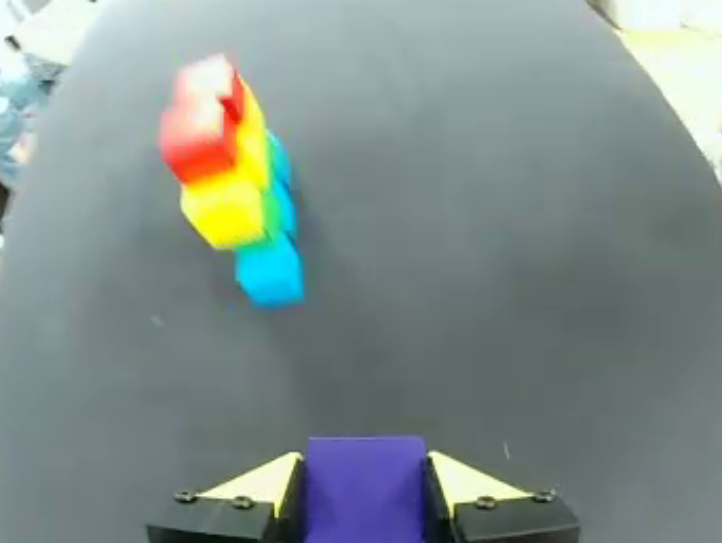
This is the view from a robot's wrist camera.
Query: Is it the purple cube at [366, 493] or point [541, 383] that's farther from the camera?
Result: point [541, 383]
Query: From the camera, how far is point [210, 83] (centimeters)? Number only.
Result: 20.9
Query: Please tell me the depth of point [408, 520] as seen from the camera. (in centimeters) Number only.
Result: 9.6
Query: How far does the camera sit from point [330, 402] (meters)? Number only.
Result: 0.248
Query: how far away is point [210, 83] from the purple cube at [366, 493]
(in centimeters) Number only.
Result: 20.5
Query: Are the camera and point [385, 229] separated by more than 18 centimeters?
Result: Yes.
